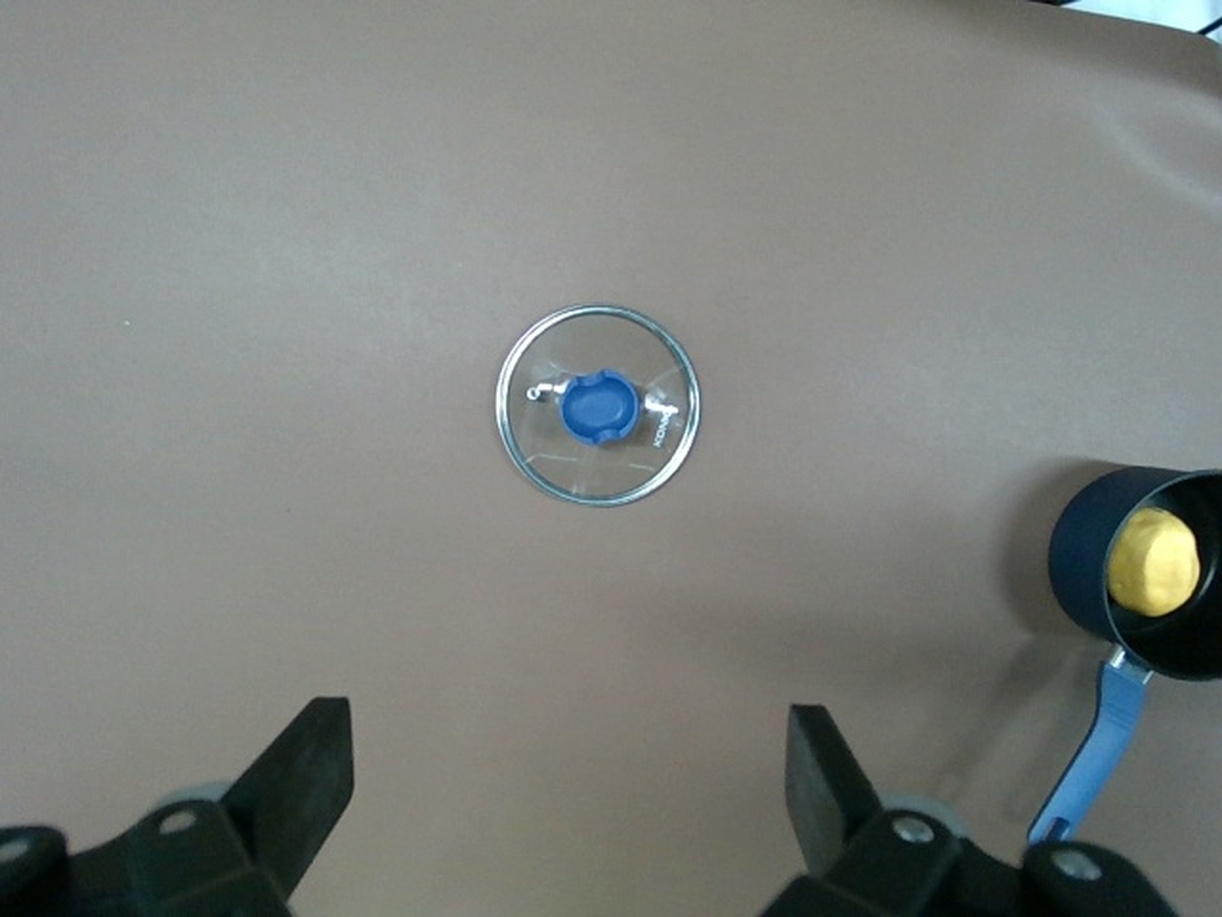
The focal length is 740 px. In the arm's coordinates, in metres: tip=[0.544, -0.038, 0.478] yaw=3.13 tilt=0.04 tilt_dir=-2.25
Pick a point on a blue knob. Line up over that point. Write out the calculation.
Blue knob: pixel (600, 405)
Where the gripper would land: (592, 507)
Gap right in the image ≈ 0.008 m
Gap up in the image ≈ 0.086 m
Image right, in the arm's axes = (cos(yaw), sin(yaw)) = (cos(3.13), sin(3.13)) = (-1.000, 0.012)
Image up, in the arm's axes = (-sin(yaw), cos(yaw)) = (-0.012, -1.000)
Move = gap right * image right + gap up * image up = 0.008 * (-1.000, 0.012) + 0.086 * (-0.012, -1.000) = (-0.009, -0.086) m
Goal = tip + move = (0.544, -0.038) + (-0.009, -0.086) = (0.535, -0.124) m
Length of the move = sqrt((-0.009)^2 + (-0.086)^2) = 0.086 m
Lined up before the move (within 0.02 m)? 0.086 >= 0.02, so no
